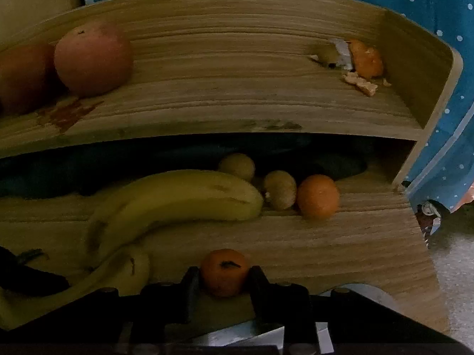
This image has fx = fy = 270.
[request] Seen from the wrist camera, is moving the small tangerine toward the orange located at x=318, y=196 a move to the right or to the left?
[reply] Right
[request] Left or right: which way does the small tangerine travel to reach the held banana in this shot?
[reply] Left
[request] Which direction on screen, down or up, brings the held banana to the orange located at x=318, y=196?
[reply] Up
